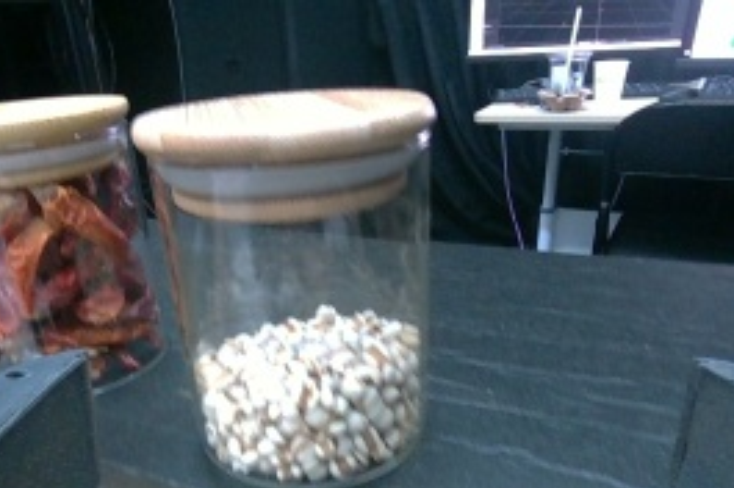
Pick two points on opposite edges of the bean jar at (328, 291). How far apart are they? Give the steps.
Physical size ≈ 5.9 cm
Edge pixels: (175, 291), (427, 291)
Size in the image = 427 − 175 = 252 px
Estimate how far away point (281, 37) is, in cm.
150.4
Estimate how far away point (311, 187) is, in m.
0.116
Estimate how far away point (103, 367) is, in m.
0.195
